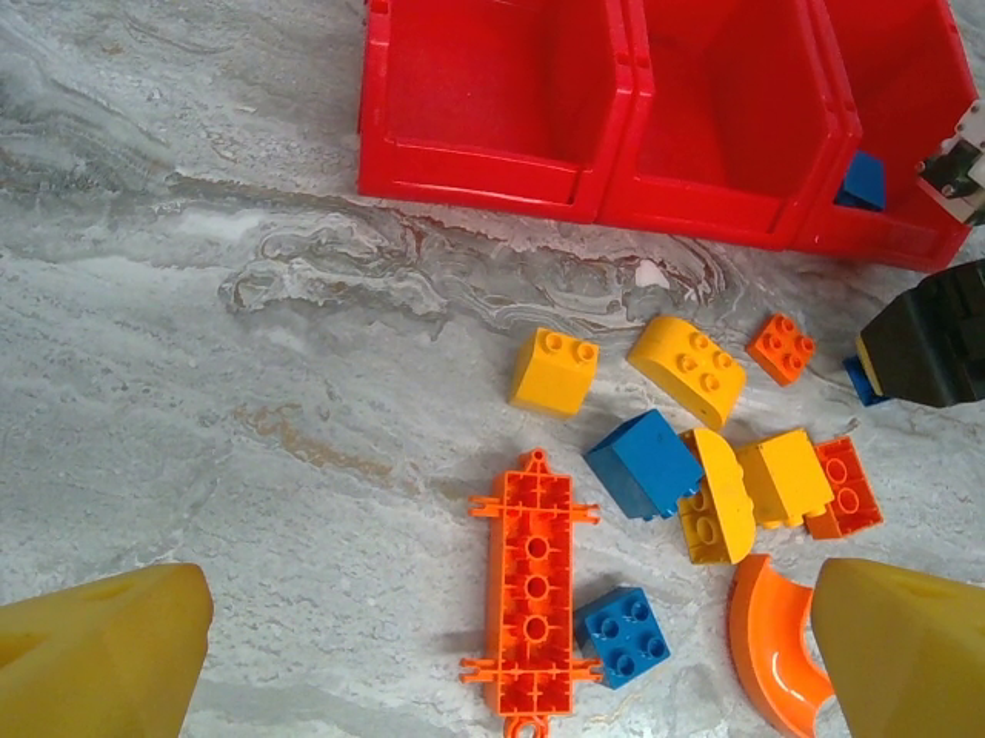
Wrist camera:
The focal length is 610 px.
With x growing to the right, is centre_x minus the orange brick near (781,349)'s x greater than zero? no
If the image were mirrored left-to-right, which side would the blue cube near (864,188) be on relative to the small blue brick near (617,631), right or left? left
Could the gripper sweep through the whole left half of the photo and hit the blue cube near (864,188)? no
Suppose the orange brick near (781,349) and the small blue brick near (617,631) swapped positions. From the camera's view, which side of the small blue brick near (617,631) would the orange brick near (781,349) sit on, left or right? left
